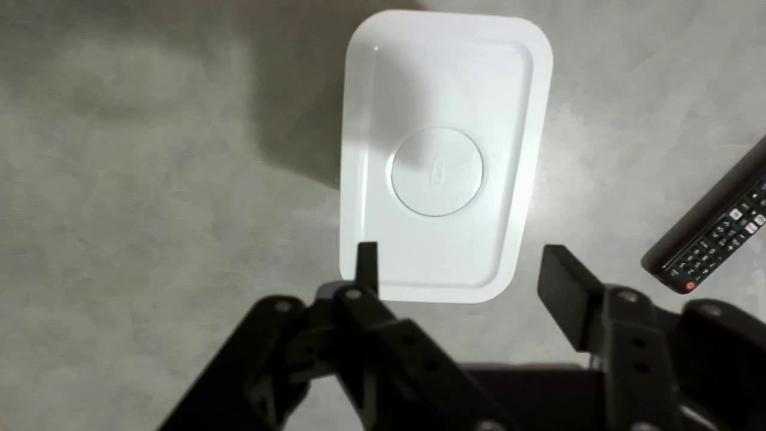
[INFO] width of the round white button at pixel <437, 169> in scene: 4.9 centimeters
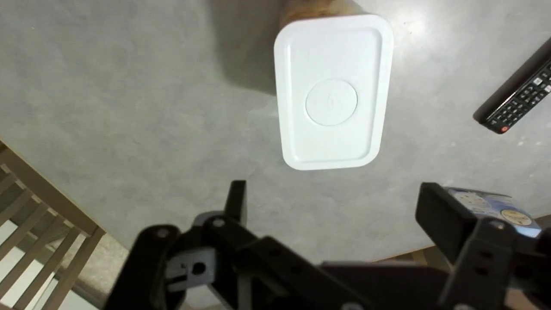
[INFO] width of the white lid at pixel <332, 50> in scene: 10.5 centimeters
